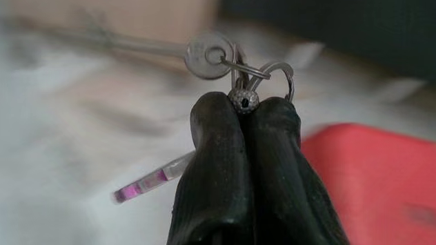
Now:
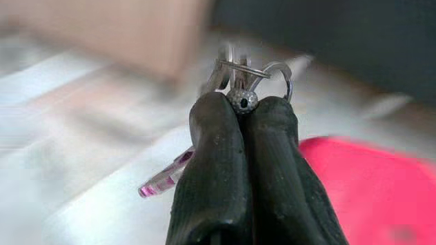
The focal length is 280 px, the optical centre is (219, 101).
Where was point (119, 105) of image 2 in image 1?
[131, 96]
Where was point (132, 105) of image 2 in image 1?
[144, 97]
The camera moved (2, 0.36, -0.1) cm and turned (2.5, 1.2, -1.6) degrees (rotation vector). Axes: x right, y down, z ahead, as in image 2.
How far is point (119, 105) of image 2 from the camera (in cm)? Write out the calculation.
Same point in image 1: (131, 96)
Lens distortion: small
With the camera's turn undone = (131, 96) rotated by (-2.5, -1.2, 1.6) degrees = (125, 106)
Disparity in x = 125 − 119 = 6 px, too small to triangulate
Depth by eye ≈ 86.6 cm
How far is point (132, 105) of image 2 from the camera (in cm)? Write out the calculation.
Same point in image 1: (144, 97)
Lens distortion: small
With the camera's turn undone = (144, 97) rotated by (-2.5, -1.2, 1.6) degrees = (138, 107)
Disparity in x = 138 − 132 = 6 px, too small to triangulate
Depth by eye ≈ 87.6 cm
